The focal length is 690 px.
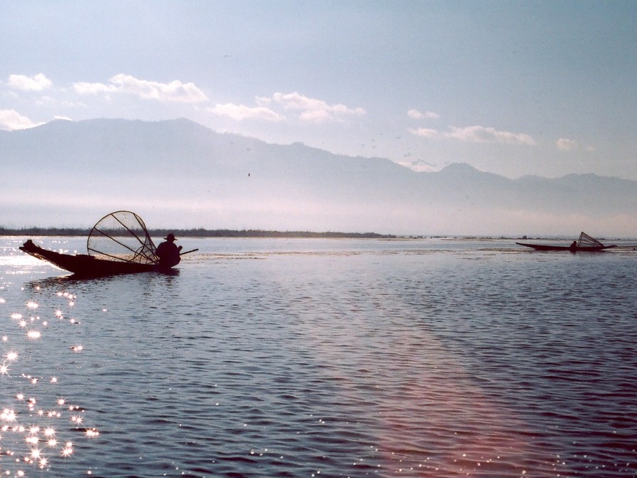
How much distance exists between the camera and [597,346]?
20756 millimetres

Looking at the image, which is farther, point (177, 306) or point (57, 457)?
point (177, 306)

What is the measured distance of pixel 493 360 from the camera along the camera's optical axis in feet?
59.9

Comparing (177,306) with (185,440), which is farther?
(177,306)

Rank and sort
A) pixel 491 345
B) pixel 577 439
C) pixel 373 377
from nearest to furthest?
pixel 577 439, pixel 373 377, pixel 491 345

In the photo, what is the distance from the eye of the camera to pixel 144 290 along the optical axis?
41.8 metres

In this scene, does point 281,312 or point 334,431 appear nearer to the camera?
point 334,431

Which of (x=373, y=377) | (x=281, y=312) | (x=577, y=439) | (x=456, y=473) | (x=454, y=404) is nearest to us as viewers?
(x=456, y=473)

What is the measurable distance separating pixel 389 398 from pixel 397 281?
3700 cm

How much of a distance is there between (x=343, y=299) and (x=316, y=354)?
1752 cm

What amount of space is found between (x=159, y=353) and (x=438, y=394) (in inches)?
325

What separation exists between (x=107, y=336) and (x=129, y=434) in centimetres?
1194

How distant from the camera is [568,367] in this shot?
56.4ft

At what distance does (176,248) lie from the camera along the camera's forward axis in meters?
58.5

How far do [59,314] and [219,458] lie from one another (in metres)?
21.0

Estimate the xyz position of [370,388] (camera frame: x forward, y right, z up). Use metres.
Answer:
(14.62, 1.10, -3.15)

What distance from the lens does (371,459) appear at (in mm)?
9947

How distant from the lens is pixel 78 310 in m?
30.3

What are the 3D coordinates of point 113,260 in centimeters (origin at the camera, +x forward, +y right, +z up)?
(5210, -1549, -165)

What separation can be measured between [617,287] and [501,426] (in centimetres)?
3683

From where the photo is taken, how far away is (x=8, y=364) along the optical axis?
17081 millimetres

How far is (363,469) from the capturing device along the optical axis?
9.54 metres

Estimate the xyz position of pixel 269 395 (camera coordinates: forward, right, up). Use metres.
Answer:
(13.87, -0.97, -3.14)
